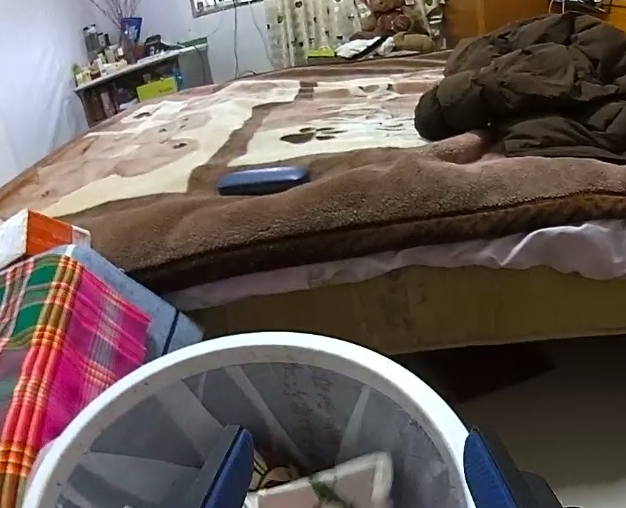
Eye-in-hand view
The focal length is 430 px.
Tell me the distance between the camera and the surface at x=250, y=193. ~65.0 cm
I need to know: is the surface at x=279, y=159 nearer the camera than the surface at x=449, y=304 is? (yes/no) No
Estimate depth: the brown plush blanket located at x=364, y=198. ~51.9 cm
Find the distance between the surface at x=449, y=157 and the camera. ~59.6 cm
